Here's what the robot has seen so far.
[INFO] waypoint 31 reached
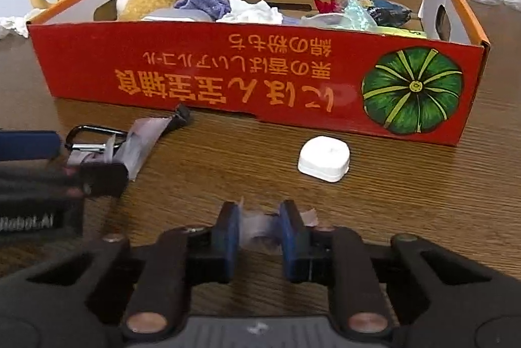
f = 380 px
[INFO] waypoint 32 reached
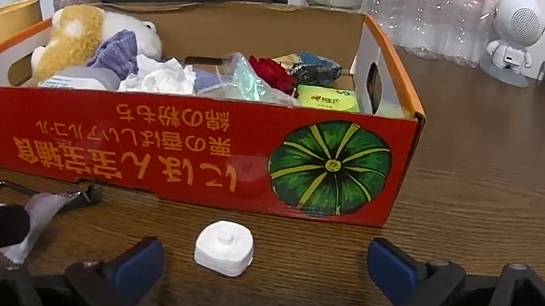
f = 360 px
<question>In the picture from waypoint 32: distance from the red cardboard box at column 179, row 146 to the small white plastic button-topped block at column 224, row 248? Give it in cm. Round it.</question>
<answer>6</answer>
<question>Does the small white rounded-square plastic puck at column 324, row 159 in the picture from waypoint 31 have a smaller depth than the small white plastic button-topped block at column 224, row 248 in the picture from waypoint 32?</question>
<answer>Nope</answer>
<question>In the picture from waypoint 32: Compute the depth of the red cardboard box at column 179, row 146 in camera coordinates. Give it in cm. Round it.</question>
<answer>18</answer>
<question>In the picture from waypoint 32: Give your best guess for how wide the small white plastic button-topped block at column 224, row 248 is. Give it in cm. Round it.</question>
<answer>3</answer>
